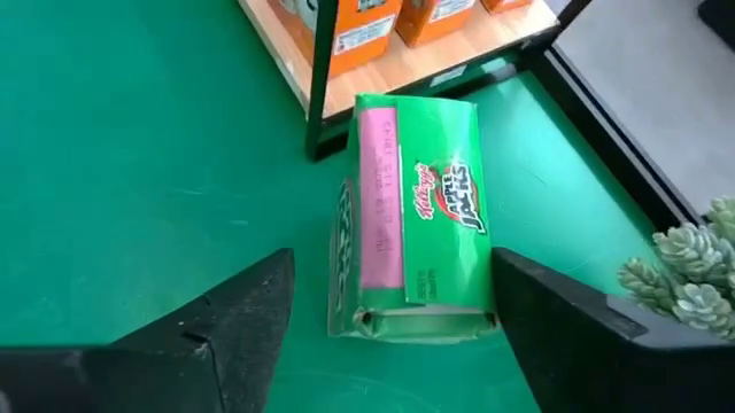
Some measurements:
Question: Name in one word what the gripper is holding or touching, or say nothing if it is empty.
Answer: Box

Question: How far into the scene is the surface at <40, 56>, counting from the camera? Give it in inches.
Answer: 8.9 inches

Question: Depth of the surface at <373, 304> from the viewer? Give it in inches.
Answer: 3.7 inches

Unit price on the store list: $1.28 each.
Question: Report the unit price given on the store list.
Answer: The unit price is $1.28 each.

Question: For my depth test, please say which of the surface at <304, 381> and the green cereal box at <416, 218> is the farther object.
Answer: the surface at <304, 381>

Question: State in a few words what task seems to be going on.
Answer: Picking or placing a cereal box

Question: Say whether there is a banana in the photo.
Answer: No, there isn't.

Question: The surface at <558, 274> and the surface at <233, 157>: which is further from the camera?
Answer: the surface at <233, 157>

